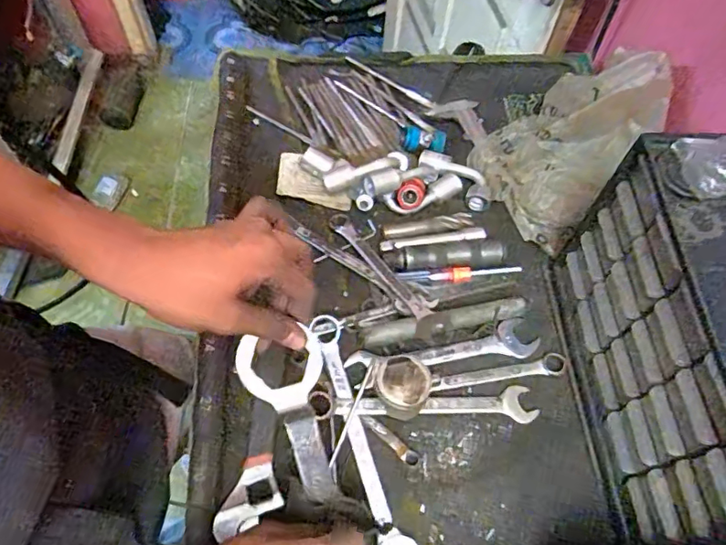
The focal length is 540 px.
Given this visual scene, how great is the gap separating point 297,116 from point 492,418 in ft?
1.433

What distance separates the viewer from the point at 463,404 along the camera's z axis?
525 mm

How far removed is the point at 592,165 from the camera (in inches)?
24.37

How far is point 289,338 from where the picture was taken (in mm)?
378

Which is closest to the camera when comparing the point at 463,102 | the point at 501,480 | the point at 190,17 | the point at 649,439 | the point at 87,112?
the point at 649,439

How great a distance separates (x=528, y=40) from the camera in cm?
84.1

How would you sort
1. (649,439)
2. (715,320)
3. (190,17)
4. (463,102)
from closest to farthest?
(715,320), (649,439), (463,102), (190,17)

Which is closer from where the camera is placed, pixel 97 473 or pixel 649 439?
pixel 97 473

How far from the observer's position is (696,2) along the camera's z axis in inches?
21.71

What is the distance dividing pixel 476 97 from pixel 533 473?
1.539 feet

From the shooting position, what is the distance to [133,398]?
1.471 feet

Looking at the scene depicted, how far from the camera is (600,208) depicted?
1.626 ft

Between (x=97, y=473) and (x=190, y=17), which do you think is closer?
(x=97, y=473)

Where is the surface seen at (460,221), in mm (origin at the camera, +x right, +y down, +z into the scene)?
(112, -58, 619)

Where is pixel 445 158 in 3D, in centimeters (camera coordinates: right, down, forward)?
(10.1, -13.8, 65.5)

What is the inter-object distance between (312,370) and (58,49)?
51.67 inches

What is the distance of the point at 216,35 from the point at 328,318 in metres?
1.607

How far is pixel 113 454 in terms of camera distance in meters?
0.394

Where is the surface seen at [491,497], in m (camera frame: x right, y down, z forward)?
(0.118, 0.207, 0.495)

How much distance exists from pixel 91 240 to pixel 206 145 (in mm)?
1406

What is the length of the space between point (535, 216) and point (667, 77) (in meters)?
0.189

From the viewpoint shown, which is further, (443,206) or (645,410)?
(443,206)

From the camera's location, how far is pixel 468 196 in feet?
2.054
